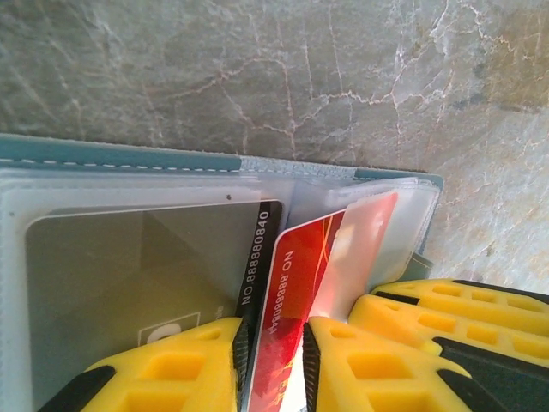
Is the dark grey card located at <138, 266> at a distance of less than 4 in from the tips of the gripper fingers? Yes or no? yes
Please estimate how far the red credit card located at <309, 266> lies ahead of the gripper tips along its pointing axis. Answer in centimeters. around 0.5 cm
